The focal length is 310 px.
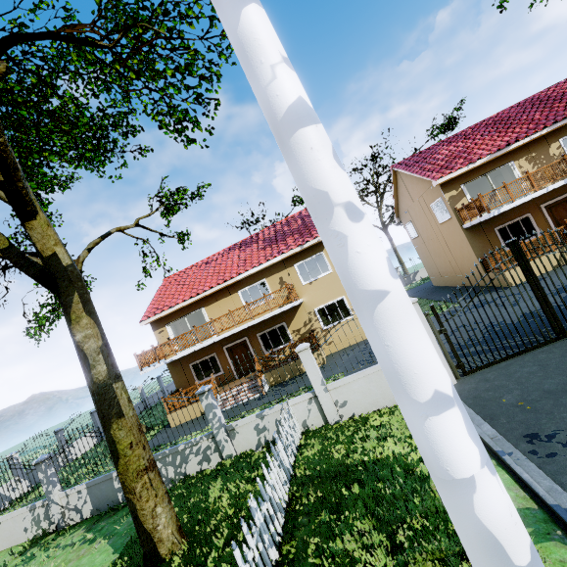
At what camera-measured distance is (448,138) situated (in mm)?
22848

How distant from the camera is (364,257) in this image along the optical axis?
4.35 ft

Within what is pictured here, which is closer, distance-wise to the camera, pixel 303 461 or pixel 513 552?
pixel 513 552

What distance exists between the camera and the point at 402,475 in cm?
593

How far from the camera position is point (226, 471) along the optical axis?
870 cm

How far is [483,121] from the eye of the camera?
871 inches

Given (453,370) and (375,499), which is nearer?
(375,499)

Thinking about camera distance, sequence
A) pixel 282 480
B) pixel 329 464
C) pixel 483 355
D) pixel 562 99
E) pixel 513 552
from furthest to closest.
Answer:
pixel 562 99 > pixel 483 355 > pixel 329 464 > pixel 282 480 > pixel 513 552

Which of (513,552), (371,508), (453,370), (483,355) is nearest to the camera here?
(513,552)

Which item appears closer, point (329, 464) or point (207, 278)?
point (329, 464)

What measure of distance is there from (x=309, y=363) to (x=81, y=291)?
6.13 m

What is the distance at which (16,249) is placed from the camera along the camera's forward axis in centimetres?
690

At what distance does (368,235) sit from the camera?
134 centimetres

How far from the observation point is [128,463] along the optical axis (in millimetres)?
6231

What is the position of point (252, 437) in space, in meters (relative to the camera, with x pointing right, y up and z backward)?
(-0.96, -4.65, -9.54)

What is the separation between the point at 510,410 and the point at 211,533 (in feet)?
21.1

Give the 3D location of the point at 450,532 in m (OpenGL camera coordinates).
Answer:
(2.33, -3.47, -4.49)

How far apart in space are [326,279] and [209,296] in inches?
302

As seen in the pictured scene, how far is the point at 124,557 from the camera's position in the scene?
6.73m

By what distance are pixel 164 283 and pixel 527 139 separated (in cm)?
2534

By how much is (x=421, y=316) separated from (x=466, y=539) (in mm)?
8036

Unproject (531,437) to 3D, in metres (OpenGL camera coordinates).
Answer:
(4.26, -2.64, -5.54)

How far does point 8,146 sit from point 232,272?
14.1 m
